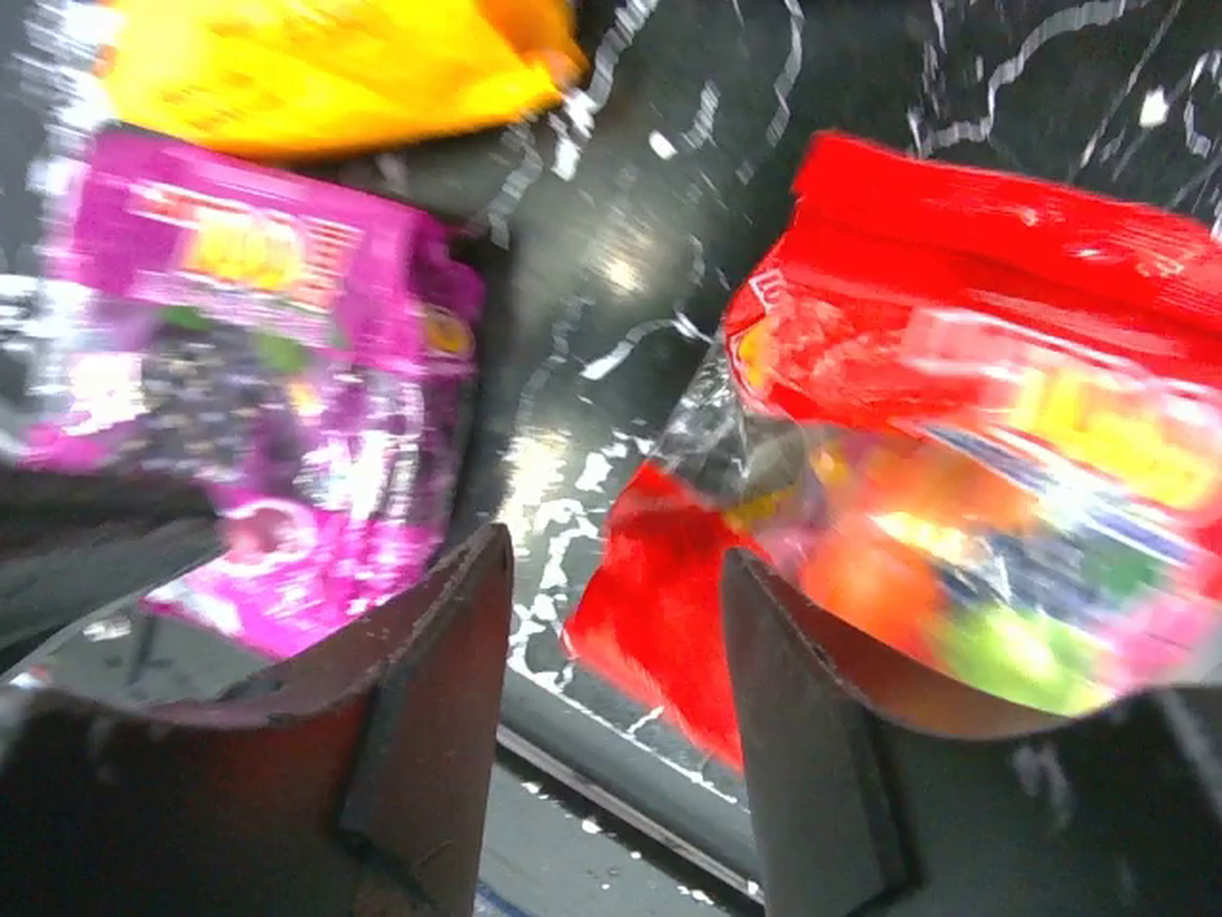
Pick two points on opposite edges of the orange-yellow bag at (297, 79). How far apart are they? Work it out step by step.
True size ~ 13.5 cm
Endpoints: (105, 79), (571, 79)
Size in pixels = 571 - 105 = 466 px
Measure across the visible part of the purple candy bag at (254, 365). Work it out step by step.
True size ~ 15.8 cm
Endpoints: (185, 616), (305, 180)
Size in pixels = sqrt((305 - 185)**2 + (616 - 180)**2) = 452 px
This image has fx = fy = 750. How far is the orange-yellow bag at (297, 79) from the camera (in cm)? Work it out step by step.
Depth = focal length * true size / size in pixels = 750 * 13.5 / 466 = 21.7 cm
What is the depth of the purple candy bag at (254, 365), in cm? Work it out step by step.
Depth = focal length * true size / size in pixels = 750 * 15.8 / 452 = 26.2 cm
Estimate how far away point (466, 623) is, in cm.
10.6
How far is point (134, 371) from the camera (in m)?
0.249
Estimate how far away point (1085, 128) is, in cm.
20.4
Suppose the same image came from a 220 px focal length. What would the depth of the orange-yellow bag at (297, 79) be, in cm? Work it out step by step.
Depth = focal length * true size / size in pixels = 220 * 13.5 / 466 = 6.4 cm
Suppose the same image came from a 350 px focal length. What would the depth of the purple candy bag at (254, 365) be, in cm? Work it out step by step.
Depth = focal length * true size / size in pixels = 350 * 15.8 / 452 = 12.2 cm
